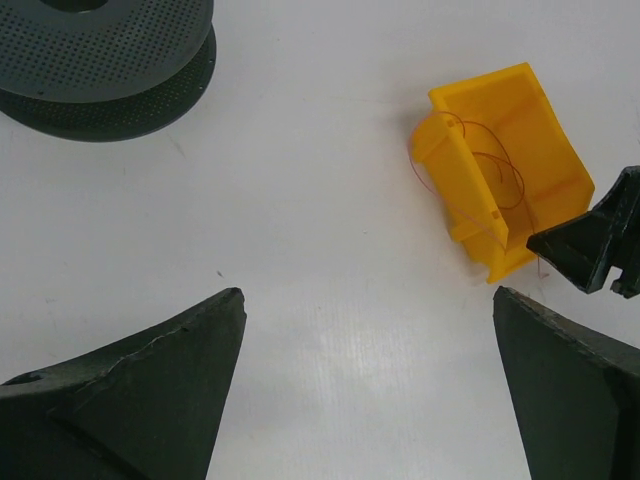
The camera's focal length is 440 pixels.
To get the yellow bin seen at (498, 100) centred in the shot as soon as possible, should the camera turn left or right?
Right.
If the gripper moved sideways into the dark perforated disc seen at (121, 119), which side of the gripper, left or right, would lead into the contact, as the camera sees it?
Left.
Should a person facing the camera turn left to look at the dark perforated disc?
No.
